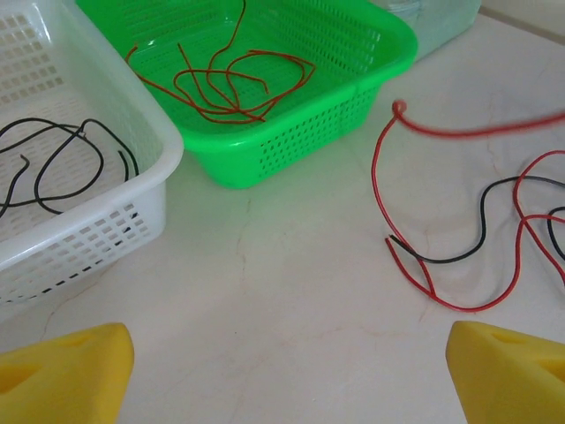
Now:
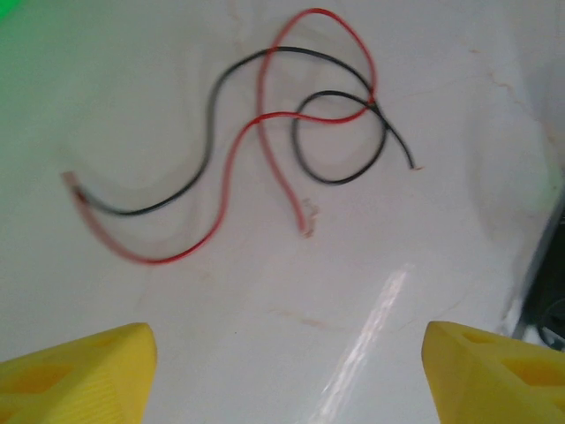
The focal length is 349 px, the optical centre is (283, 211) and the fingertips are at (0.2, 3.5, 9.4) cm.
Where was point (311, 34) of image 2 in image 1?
[551, 171]
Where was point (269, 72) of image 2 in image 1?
[521, 190]
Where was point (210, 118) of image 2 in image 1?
[482, 210]
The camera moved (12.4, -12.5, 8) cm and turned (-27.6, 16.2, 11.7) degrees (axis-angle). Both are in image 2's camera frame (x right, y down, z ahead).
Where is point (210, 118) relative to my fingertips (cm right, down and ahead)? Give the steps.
In image 1: (482, 210)
Lens distortion: small
Corrected for the turn = (482, 210) rotated by (27.6, -16.2, -11.7) degrees = (363, 4)
Parallax in x = 363 − 210 = 153 px
Pixels from centre = 363 − 283 = 80 px
Depth = (focal length × move right − pixels from centre × move ahead) / parallax = (349 × 12.4 − 80 × 8) / 153 = (4327.6 − 640) / 153 = 3687.6 / 153 = 24.1 cm
Right of the camera = (x − centre x) × depth / focal length = (210 − 283) × 24.1 / 349 = -5.0 cm
Down from the camera = (y − centre y) × depth / focal length = (118 − 211) × 24.1 / 349 = -6.4 cm
From the fingertips = (right, down, depth) − fingertips = (-5.0, -6.4, 24.1) − (0.2, 3.5, 9.4) = (-5.2, -9.9, 14.7) cm
Between the fingers? no
